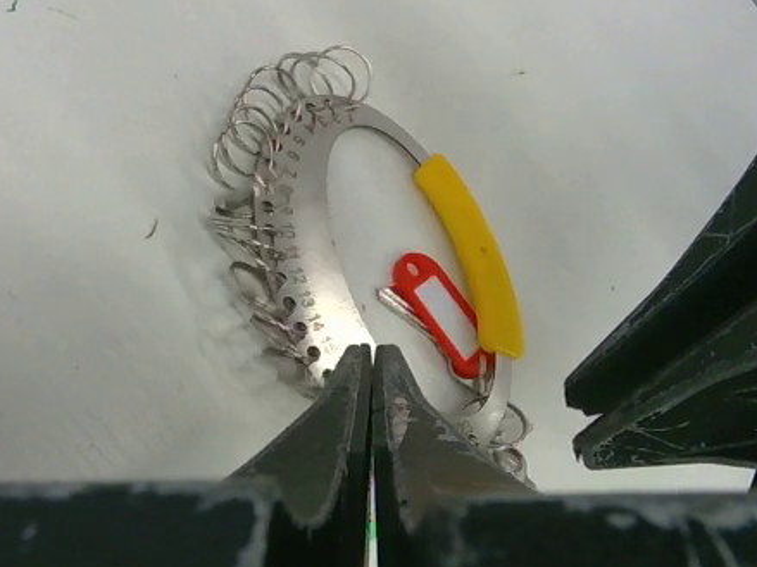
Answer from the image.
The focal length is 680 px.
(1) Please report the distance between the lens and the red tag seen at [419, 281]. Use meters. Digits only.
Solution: 0.232
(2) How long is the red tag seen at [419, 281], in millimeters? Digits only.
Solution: 47
